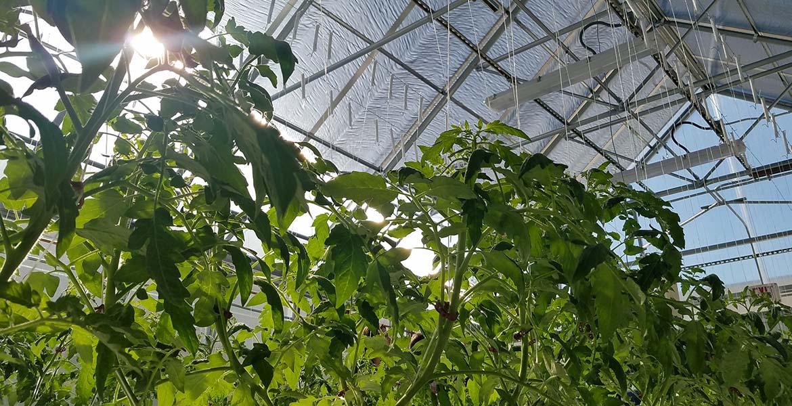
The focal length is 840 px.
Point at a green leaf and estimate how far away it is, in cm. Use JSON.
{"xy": [170, 279], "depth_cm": 96.8}
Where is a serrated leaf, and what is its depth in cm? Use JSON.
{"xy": [346, 262], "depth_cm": 115.2}
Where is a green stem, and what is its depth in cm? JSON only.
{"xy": [522, 354], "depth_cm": 149.3}
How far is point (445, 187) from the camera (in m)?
1.212
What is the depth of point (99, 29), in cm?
81.5
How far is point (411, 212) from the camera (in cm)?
132.5
